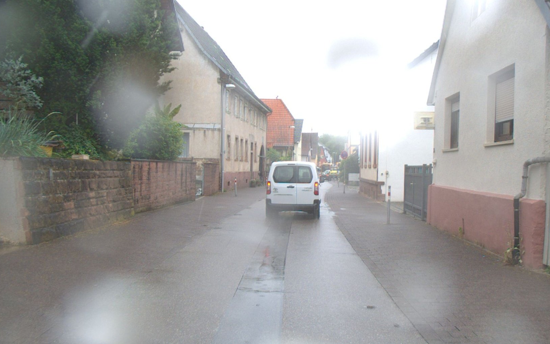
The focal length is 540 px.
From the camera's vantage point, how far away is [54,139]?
1272 cm

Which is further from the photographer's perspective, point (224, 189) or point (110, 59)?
point (224, 189)

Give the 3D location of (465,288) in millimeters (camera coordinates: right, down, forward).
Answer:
(2494, 1460, 7025)

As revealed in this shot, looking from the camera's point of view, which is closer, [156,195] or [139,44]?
[139,44]

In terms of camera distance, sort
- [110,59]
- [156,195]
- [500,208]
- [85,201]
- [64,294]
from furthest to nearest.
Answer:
[156,195] → [110,59] → [85,201] → [500,208] → [64,294]

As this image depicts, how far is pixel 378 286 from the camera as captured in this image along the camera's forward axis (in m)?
7.23

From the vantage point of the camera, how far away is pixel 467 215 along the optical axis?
11846 mm

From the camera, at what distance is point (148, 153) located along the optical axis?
60.4 ft

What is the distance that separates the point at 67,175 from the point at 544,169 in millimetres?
8680

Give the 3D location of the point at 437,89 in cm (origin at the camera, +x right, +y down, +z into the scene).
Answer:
(477, -232, 1576)

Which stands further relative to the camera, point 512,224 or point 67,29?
point 67,29

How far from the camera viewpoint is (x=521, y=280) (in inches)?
293

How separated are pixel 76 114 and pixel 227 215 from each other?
20.7 ft

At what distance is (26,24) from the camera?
38.9ft

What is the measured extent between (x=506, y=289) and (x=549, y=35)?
3841 mm

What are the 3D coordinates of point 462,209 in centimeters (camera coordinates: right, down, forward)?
(427, 81, 1222)

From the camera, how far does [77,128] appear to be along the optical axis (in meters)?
12.9

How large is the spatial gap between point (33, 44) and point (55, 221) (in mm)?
4398

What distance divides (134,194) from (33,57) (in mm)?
4381

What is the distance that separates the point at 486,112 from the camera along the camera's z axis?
11.1 metres

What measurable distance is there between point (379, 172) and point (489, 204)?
1695cm

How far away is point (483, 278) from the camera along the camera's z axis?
24.9ft

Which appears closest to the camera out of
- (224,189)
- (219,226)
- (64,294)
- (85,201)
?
(64,294)
